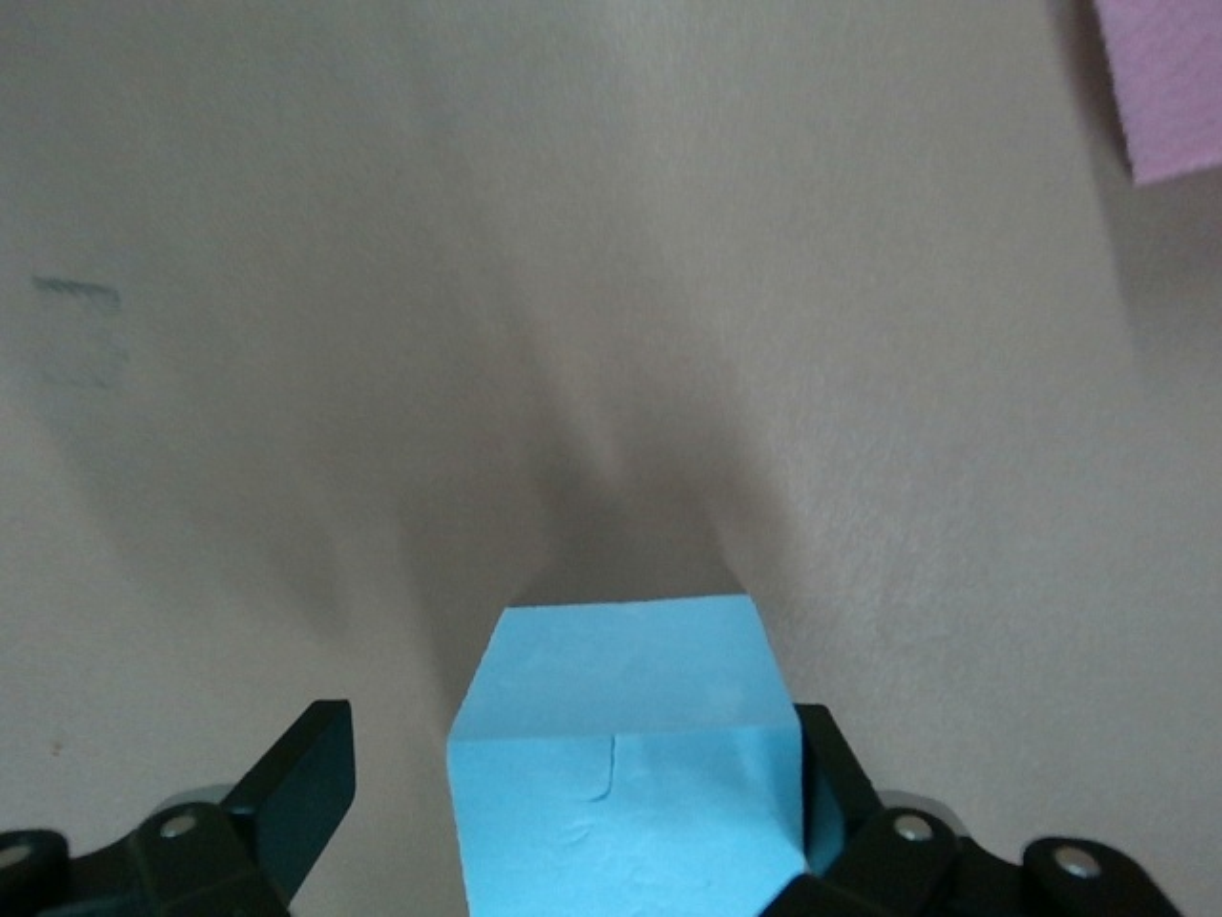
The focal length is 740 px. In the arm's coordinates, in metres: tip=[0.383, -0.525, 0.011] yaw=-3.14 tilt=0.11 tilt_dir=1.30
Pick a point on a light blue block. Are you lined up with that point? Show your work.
Light blue block: at (625, 736)
Where the gripper would land: (570, 746)
Error right in the image ≈ 0.013 m
Error up in the image ≈ 0.024 m
Image right, in the arm's axes = (cos(yaw), sin(yaw)) = (cos(-3.14), sin(-3.14)) = (-1.000, -0.002)
Image up, in the arm's axes = (-sin(yaw), cos(yaw)) = (0.002, -1.000)
Move = error right · image right + error up · image up = 0.013 · (-1.000, -0.002) + 0.024 · (0.002, -1.000) = (-0.013, -0.024) m
New position = tip + move = (0.383, -0.525) + (-0.013, -0.024) = (0.370, -0.549) m
Distance to move = √((-0.013)² + (-0.024)²) = 0.027 m
Lined up (within 0.02 m)? 0.027 ≥ 0.02, so no
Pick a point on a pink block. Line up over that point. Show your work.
Pink block: at (1165, 42)
Where the gripper would land: (570, 746)
Error right in the image ≈ 0.123 m
Error up in the image ≈ 0.146 m
Image right, in the arm's axes = (cos(yaw), sin(yaw)) = (cos(-3.14), sin(-3.14)) = (-1.000, -0.002)
Image up, in the arm's axes = (-sin(yaw), cos(yaw)) = (0.002, -1.000)
Move = error right · image right + error up · image up = 0.123 · (-1.000, -0.002) + 0.146 · (0.002, -1.000) = (-0.123, -0.146) m
New position = tip + move = (0.383, -0.525) + (-0.123, -0.146) = (0.260, -0.671) m
Distance to move = √((-0.123)² + (-0.146)²) = 0.191 m
Lined up before the move (within 0.02 m)? 0.191 ≥ 0.02, so no
